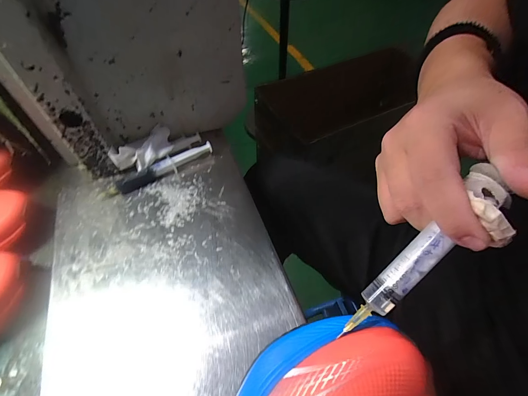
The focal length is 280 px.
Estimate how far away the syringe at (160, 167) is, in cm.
38.2
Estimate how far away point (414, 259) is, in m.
0.142
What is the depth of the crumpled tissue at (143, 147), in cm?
38.4
